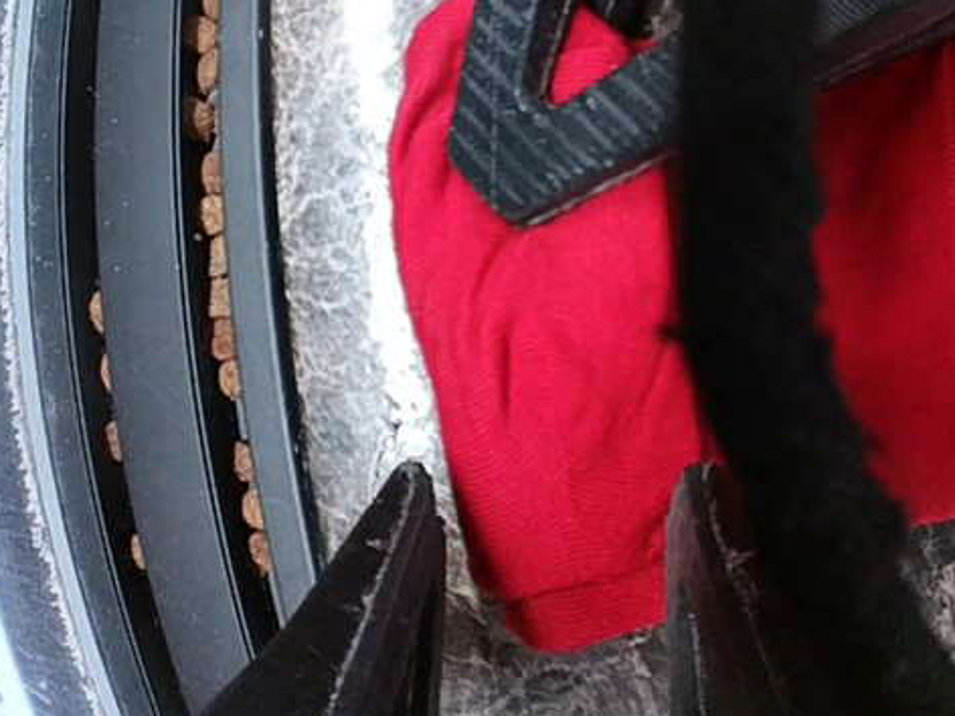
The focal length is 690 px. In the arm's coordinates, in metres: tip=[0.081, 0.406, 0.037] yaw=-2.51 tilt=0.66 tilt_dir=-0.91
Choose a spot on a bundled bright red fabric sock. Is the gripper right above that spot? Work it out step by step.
Bundled bright red fabric sock: pixel (559, 377)
Where the gripper would land: (560, 494)
Offset right in the image ≈ -0.001 m
Offset up in the image ≈ 0.016 m
Image right, in the arm's axes = (cos(yaw), sin(yaw)) = (cos(-2.51), sin(-2.51)) = (-0.807, -0.590)
Image up, in the arm's axes = (-sin(yaw), cos(yaw)) = (0.590, -0.807)
Move = offset right · image right + offset up · image up = -0.001 · (-0.807, -0.590) + 0.016 · (0.590, -0.807) = (0.010, -0.012) m
Goal = tip + move = (0.081, 0.406) + (0.010, -0.012) = (0.091, 0.394) m
Distance to move = √(0.010² + (-0.012)²) = 0.016 m
Lined up (within 0.02 m)? 0.016 < 0.02, so yes
